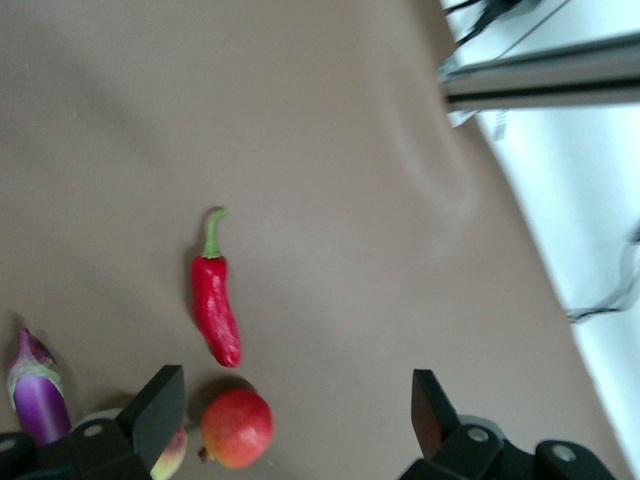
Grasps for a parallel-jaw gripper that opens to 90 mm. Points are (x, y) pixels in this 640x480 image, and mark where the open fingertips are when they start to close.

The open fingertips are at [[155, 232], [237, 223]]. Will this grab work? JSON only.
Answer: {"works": false, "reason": "misses"}

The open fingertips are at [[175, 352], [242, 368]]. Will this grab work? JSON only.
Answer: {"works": false, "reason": "slips"}

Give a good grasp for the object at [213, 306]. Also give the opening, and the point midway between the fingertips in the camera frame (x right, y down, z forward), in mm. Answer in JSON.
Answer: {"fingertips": [[181, 308], [237, 295]], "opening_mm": 58, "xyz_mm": [-120, 61, 409]}

